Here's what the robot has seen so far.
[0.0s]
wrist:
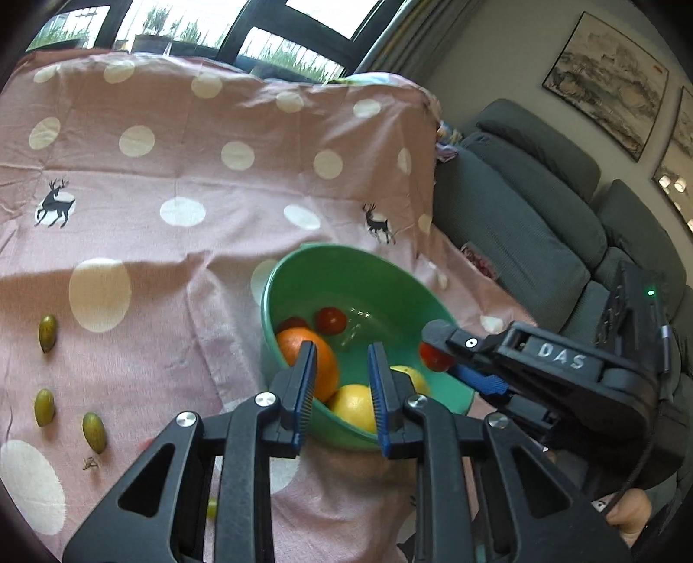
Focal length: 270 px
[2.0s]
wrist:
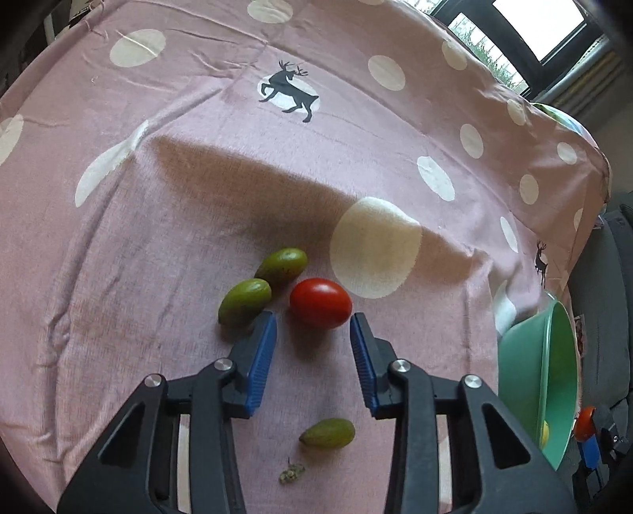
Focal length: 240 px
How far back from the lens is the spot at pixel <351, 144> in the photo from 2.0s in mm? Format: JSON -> {"estimate_mm": 204}
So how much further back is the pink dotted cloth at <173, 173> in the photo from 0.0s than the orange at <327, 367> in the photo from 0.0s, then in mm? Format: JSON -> {"estimate_mm": 146}
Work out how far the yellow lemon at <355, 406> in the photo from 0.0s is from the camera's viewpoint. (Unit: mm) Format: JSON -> {"estimate_mm": 174}
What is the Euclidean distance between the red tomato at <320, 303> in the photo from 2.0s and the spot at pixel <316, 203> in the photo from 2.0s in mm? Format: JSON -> {"estimate_mm": 58}
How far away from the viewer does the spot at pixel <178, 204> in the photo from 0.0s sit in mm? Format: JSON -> {"estimate_mm": 300}
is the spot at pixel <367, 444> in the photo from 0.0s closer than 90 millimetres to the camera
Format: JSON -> {"estimate": false}
